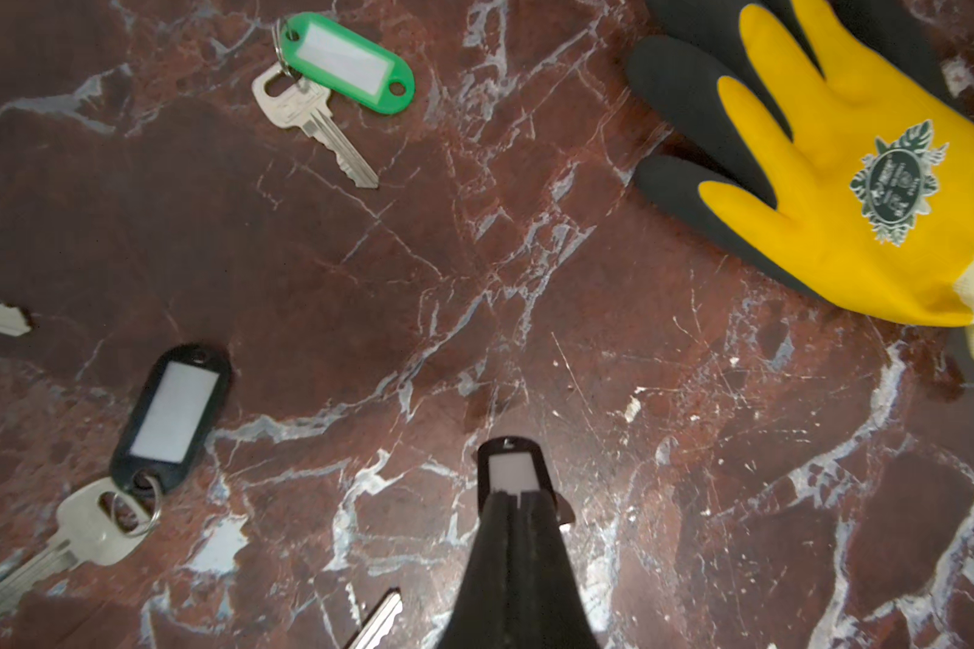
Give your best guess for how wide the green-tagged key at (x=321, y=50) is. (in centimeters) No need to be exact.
2 centimeters

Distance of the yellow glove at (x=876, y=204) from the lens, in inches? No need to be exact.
7 inches

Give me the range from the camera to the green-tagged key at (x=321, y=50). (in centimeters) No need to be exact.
15 centimeters

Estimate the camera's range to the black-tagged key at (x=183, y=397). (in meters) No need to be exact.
0.14 meters

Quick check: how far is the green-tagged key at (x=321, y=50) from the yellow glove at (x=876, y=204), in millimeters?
225 millimeters

